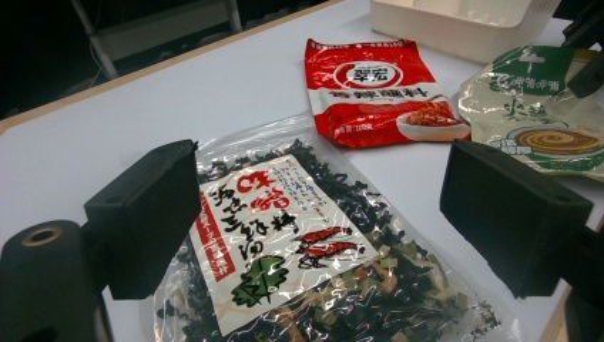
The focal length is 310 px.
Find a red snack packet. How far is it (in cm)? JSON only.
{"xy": [381, 106], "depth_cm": 31.8}
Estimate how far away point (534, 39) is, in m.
0.422
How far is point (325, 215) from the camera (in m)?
0.215
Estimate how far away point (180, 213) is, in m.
0.088
